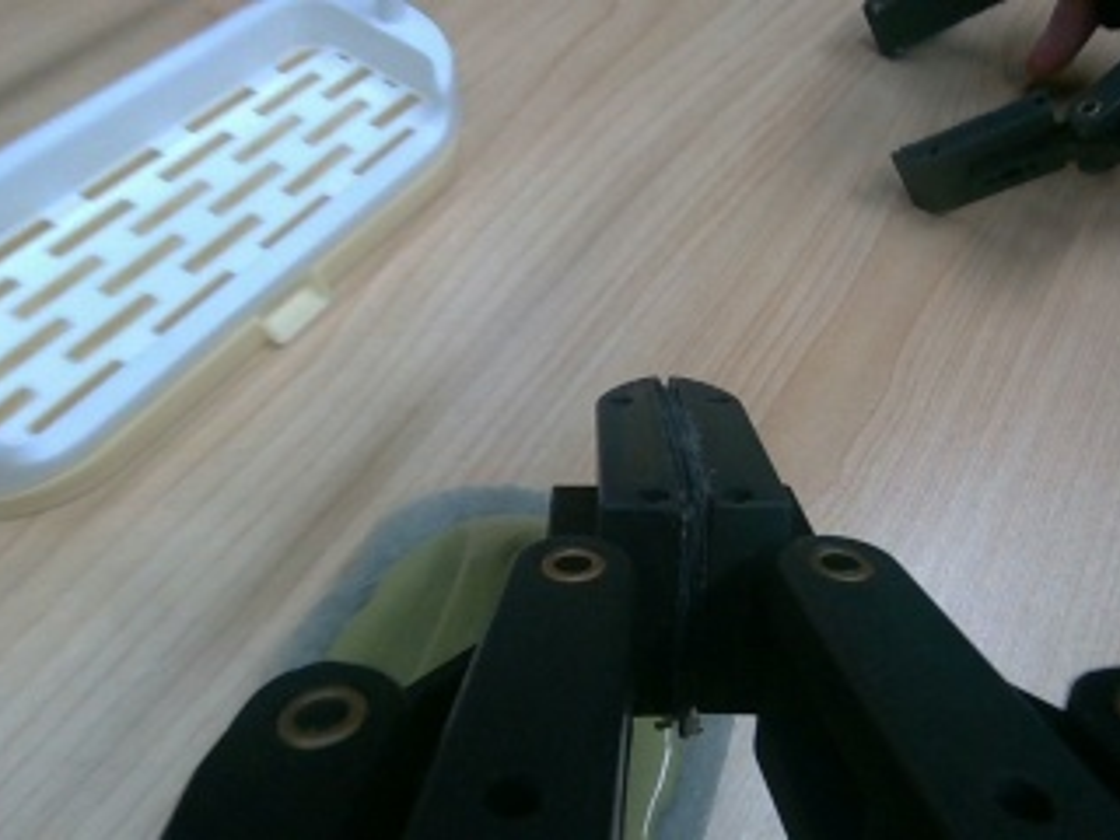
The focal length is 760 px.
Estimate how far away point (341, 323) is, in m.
0.191
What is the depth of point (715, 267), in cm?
21.0
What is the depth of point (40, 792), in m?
0.139
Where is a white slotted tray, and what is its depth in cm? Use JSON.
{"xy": [68, 288], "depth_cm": 17.5}
